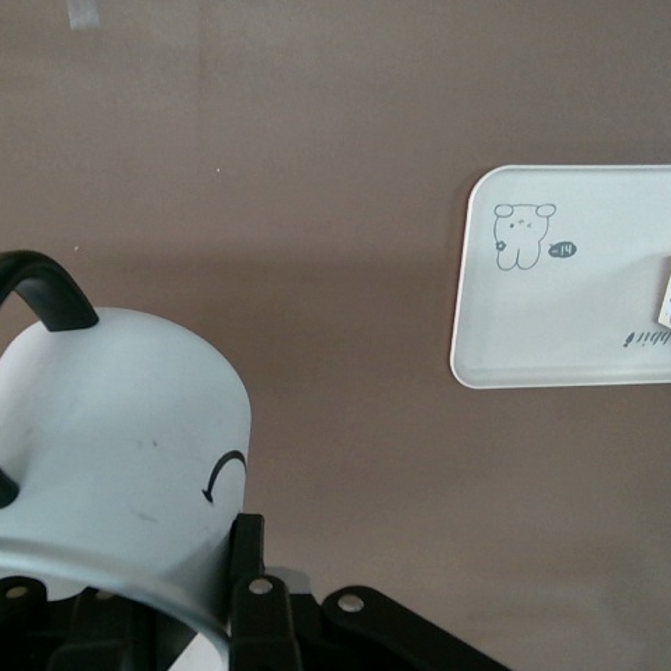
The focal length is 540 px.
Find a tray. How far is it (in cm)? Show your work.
Pixel: (571, 245)
Edge pixels: (575, 166), (577, 384)
Apparent size = √((577 - 575)² + (384 - 166)²) = 218 px
Real size ≈ 22.3 cm
Depth = focal length × real size / apparent size = 540 × 22.3 / 218 = 55.2 cm
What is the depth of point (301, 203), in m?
0.488
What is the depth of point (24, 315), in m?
0.506
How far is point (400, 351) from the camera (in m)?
0.543
